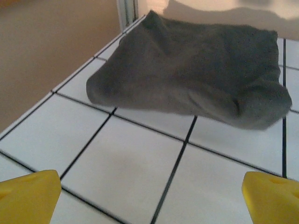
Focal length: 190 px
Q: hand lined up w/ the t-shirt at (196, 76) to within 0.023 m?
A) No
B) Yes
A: A
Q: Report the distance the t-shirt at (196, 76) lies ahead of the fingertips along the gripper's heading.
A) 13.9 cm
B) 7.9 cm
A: A
